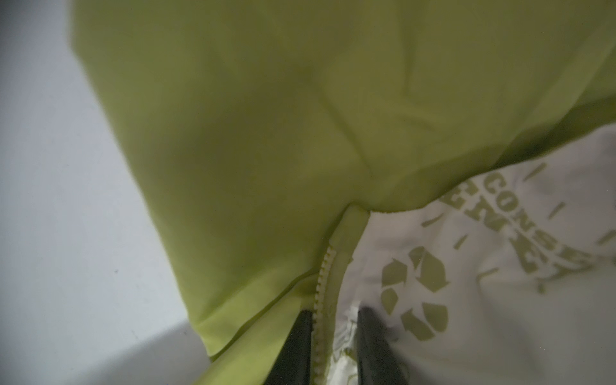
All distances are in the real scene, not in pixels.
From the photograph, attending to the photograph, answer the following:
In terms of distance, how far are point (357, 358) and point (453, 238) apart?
0.173 feet

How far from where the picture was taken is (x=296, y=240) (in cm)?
10.0

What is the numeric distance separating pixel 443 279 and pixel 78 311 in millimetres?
193

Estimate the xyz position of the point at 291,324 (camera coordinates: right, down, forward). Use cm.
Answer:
(-1.4, 5.5, 10.0)

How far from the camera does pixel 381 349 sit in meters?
0.067

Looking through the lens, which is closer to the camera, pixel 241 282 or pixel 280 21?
pixel 280 21

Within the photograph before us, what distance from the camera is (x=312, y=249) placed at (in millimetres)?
100

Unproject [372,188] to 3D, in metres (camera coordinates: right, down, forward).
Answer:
(0.022, -0.003, 0.091)

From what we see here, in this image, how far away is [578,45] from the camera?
2.90 inches

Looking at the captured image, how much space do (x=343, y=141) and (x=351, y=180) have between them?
1.5 centimetres

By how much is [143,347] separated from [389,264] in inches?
5.60

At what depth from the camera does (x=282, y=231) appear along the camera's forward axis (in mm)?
98

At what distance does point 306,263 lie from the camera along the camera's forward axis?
10.3cm

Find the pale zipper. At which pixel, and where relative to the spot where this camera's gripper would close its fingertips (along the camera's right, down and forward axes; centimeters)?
(321, 283), offset (0.1, -1.8, -0.7)

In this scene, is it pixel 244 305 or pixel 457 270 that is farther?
pixel 244 305

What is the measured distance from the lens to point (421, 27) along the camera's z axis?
0.242ft

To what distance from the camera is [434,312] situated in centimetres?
7.7
